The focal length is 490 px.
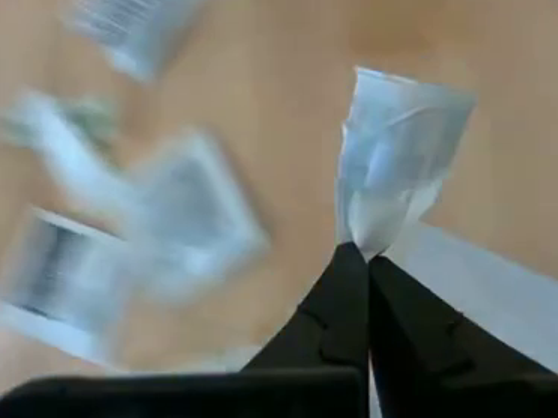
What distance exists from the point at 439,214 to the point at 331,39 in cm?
8.0

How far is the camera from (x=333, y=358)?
0.062 metres

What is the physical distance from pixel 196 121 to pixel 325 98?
0.055 m

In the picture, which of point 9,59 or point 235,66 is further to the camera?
point 9,59

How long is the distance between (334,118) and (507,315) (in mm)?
90

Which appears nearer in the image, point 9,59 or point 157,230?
point 157,230

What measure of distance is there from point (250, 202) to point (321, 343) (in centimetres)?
12.3

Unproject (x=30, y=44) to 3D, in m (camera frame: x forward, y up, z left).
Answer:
(0.243, 0.080, 0.119)

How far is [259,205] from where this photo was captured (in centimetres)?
18.5

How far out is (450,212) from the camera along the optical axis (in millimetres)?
159

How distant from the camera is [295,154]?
18.3 centimetres

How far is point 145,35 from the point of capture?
0.216 m

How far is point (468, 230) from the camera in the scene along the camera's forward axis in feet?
0.513

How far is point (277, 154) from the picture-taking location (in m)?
0.186

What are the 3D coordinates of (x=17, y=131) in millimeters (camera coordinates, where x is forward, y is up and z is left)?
(236, 36, 121)

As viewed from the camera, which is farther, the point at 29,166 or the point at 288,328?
the point at 29,166

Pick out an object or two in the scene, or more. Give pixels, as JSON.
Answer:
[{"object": "small crumpled white paper packet", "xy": [396, 154]}]

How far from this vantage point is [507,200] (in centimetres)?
15.3
